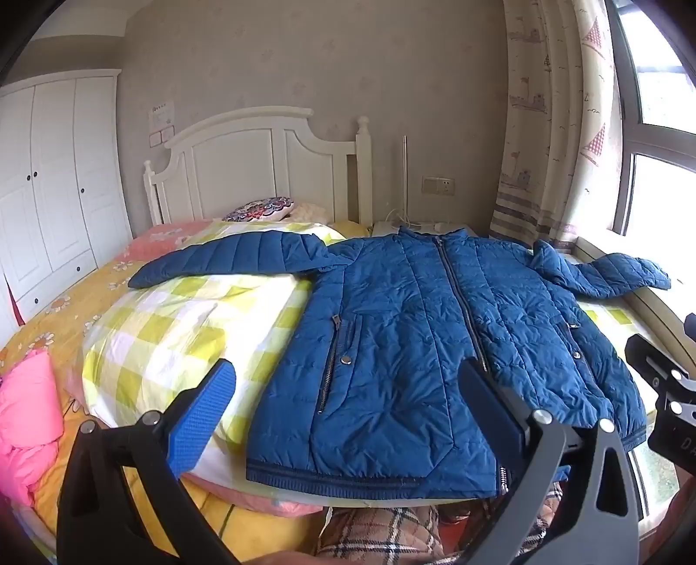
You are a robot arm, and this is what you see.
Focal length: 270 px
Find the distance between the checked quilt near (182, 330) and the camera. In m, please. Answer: The camera is 0.375 m from the checked quilt near (182, 330).
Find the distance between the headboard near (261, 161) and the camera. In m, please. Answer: The camera is 1.347 m from the headboard near (261, 161).
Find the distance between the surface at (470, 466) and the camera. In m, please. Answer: The camera is 0.199 m from the surface at (470, 466).
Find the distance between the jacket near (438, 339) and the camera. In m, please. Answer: The camera is 0.361 m from the jacket near (438, 339).
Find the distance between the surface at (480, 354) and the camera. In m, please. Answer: The camera is 0.326 m from the surface at (480, 354).
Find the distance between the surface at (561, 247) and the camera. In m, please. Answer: The camera is 0.668 m from the surface at (561, 247).
